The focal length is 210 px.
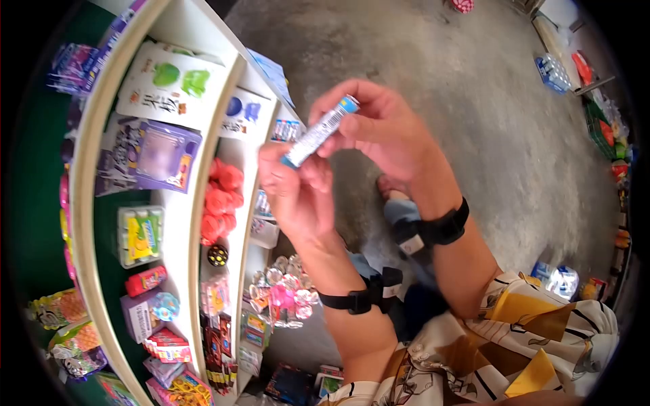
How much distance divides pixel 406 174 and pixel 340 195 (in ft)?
1.888

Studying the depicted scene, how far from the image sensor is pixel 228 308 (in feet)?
1.796

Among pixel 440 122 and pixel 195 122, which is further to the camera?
pixel 440 122

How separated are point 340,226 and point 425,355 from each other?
602 mm

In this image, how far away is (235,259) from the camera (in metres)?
0.524

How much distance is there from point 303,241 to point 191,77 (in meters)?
0.326

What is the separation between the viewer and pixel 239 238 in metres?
0.521

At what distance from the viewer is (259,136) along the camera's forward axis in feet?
1.646

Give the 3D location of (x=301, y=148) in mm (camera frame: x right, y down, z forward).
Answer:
(-21, -50, 169)

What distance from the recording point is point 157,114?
22.7cm

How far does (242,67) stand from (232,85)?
0.144 ft

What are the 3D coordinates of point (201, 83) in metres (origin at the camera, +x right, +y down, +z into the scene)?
(-0.214, -0.213, 0.259)

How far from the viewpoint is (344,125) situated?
150mm

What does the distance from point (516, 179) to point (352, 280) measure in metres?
0.984

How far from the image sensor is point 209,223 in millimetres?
421

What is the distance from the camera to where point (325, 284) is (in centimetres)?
26.2

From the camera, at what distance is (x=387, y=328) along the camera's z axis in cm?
26.5

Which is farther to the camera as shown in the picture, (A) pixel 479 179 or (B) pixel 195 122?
(A) pixel 479 179

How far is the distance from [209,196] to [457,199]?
0.472 m

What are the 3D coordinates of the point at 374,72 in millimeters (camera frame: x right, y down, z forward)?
(209, -603, 766)
